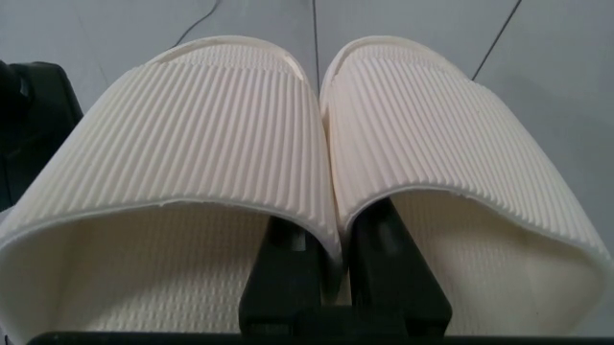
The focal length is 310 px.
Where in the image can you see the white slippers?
(230, 134)

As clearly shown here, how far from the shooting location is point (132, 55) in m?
0.925
